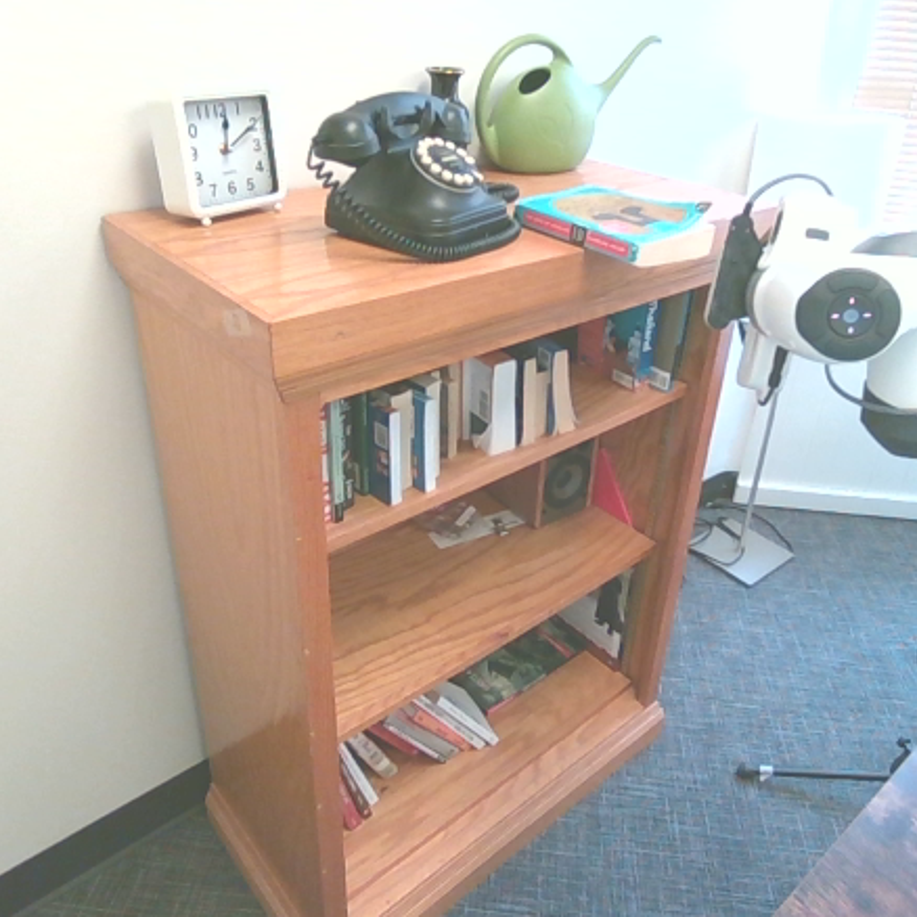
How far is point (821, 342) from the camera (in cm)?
61.8
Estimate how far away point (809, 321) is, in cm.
61.7
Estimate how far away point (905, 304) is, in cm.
60.0
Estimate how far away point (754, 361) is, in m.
0.795
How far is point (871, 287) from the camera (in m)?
0.598
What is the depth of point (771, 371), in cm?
77.8
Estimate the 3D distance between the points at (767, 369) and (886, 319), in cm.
19.4
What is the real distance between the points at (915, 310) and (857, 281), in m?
0.051
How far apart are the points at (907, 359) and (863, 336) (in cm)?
6.9
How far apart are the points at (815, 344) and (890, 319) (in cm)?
5.3
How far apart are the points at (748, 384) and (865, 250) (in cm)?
19.0
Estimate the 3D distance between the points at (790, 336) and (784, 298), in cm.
3.0
